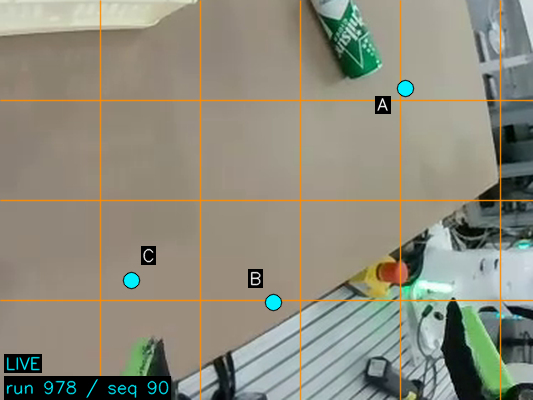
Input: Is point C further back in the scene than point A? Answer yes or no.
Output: No.
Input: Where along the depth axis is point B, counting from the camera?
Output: Approx. 64.4 centimeters.
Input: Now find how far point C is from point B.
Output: Approx. 21.1 centimeters.
